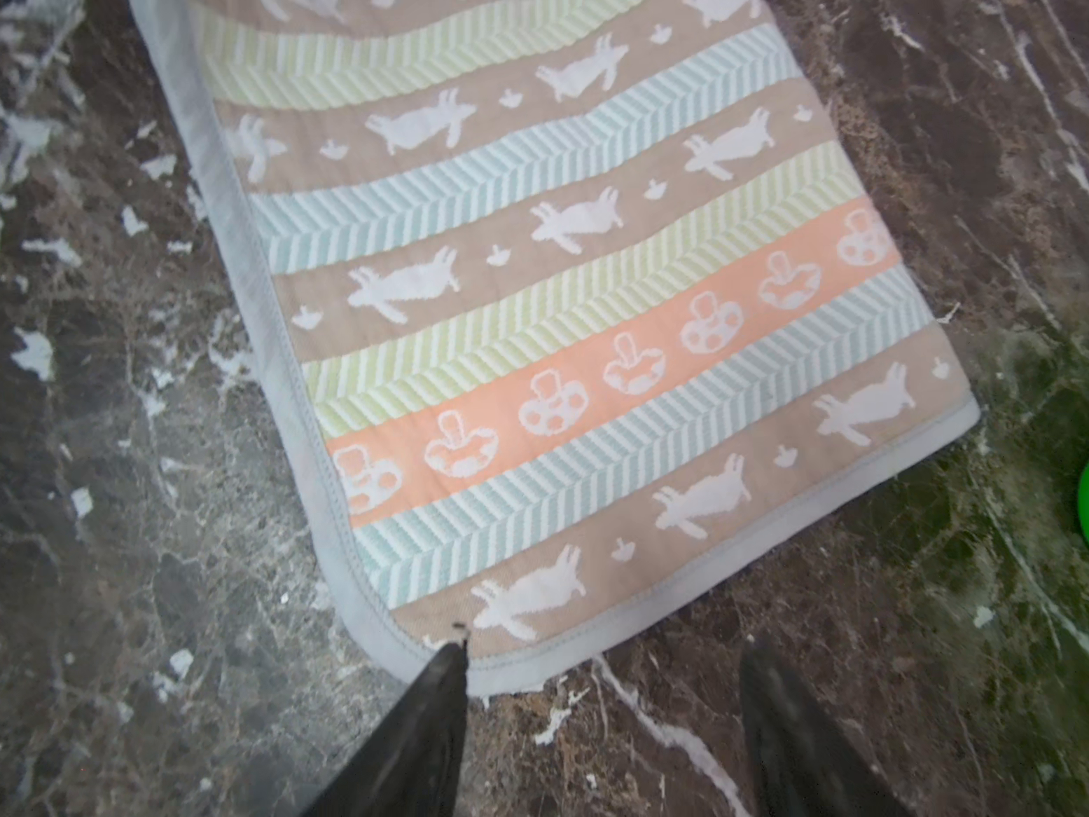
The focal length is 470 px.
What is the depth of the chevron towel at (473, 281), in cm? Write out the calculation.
Actual size ≈ 27.2 cm
Opposite edges: (255, 355), (845, 157)
Apparent size = sqrt((845 - 255)^2 + (355 - 157)^2) = 622 px
Distance from the camera = focal length * actual size / apparent size = 470 * 27.2 / 622 = 20.6 cm
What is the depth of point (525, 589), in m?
0.188
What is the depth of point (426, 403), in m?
0.191
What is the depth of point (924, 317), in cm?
22.2
